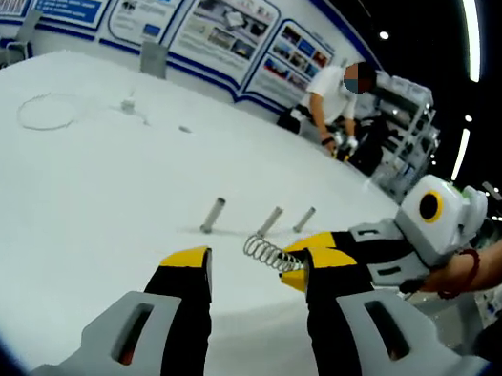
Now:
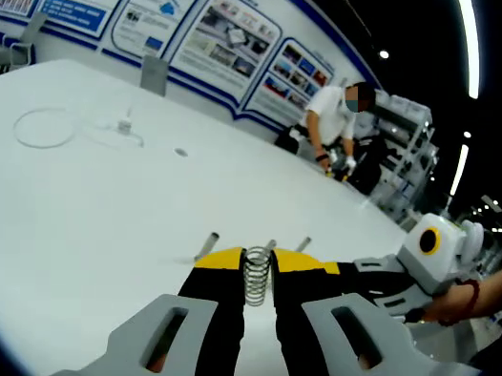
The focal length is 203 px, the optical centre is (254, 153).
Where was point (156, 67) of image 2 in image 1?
[156, 52]
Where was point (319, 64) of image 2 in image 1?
[318, 45]
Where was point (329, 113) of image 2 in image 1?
[330, 94]
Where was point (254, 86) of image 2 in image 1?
[254, 68]
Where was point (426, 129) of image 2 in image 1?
[427, 111]
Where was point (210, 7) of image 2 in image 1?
out of view
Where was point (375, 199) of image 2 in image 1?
[377, 179]
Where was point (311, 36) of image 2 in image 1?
[310, 17]
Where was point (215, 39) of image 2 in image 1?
[213, 23]
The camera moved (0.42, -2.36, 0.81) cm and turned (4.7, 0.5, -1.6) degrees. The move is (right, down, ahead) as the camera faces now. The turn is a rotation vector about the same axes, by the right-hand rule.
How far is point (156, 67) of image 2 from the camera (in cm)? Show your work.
Match in image 1: (156, 52)
Lens distortion: too large to triangulate
Estimated depth ≈ 129.2 cm
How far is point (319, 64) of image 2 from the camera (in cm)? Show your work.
Match in image 1: (318, 45)
Lens distortion: too large to triangulate
Estimated depth ≈ 250.2 cm
